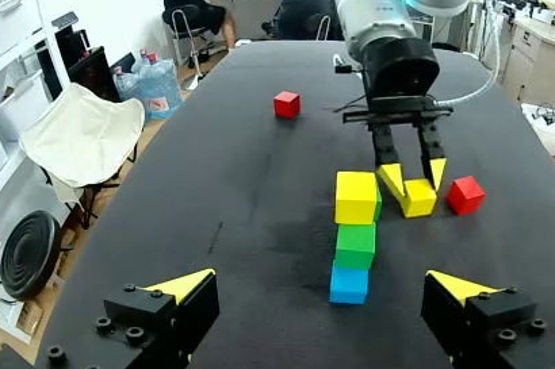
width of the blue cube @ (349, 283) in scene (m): 0.03
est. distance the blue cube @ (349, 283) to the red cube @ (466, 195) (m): 0.17
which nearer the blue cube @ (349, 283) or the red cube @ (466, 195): blue cube
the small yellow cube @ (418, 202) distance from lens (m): 0.29
